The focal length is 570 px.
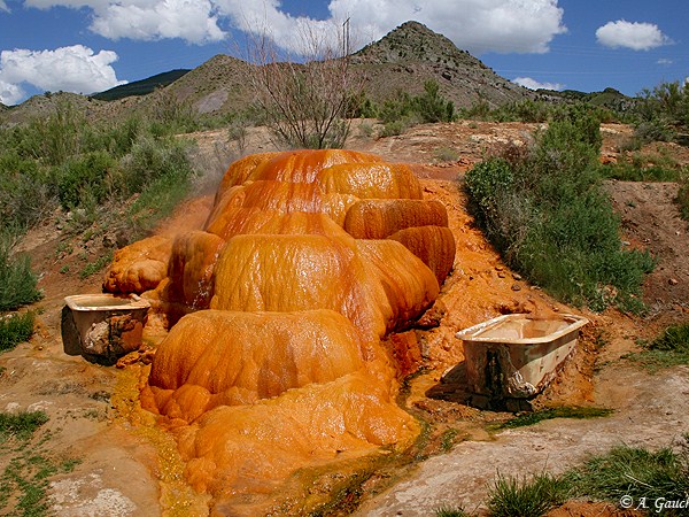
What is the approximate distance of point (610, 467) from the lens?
3.49 meters

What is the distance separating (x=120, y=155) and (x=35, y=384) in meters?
11.3

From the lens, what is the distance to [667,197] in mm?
10499

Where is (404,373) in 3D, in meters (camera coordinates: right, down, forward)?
(0.69, 1.33, 6.61)

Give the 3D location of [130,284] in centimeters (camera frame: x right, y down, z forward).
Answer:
(-319, 38, 844)

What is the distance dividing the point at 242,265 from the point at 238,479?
275 cm

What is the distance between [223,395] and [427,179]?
661 cm

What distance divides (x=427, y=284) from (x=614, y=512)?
4.47 meters

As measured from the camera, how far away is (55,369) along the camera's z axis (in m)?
6.29

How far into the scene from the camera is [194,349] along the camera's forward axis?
18.4 feet

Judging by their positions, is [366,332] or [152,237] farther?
[152,237]

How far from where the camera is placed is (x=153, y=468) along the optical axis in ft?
14.1

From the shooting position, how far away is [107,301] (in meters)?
7.63

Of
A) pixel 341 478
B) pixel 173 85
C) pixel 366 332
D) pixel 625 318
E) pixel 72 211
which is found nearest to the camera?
pixel 341 478

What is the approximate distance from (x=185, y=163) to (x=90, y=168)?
8.80ft

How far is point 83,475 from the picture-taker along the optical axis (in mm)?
4067

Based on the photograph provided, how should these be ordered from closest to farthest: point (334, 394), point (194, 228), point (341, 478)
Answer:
point (341, 478) → point (334, 394) → point (194, 228)

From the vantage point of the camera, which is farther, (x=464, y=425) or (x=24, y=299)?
(x=24, y=299)

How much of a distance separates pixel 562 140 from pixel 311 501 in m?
9.20

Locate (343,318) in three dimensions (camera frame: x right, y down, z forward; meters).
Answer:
(-0.01, 0.63, 5.94)

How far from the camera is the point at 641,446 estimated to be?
3.96 meters

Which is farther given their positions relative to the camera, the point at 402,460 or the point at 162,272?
the point at 162,272

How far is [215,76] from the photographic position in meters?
41.6
